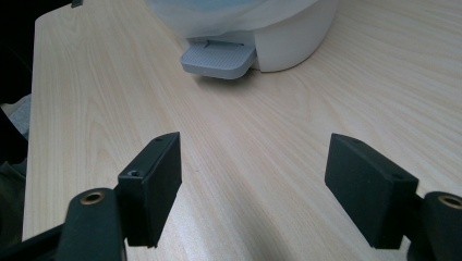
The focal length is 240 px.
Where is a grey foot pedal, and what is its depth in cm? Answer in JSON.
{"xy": [221, 60], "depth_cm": 20.7}
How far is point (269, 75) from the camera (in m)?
0.228
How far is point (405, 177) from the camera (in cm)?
6.6
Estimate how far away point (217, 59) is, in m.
0.209
